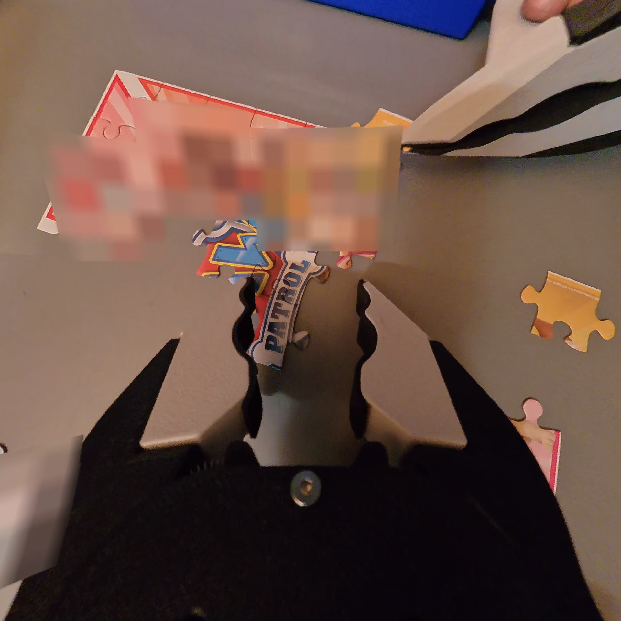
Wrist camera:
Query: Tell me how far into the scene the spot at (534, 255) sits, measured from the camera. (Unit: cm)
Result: The camera is separated from the spot at (534, 255) by 15.7 centimetres.
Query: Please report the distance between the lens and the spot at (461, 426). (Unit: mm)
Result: In this image, the depth of the spot at (461, 426) is roughly 65 millimetres.
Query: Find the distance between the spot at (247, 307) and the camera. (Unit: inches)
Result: Looking through the camera, the spot at (247, 307) is about 4.3 inches away.
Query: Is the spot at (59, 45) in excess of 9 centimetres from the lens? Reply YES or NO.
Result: YES
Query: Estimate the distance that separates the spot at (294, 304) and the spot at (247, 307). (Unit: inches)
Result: The distance of the spot at (294, 304) from the spot at (247, 307) is about 1.8 inches.
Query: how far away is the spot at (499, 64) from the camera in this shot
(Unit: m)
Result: The distance between the lens and the spot at (499, 64) is 0.105 metres.
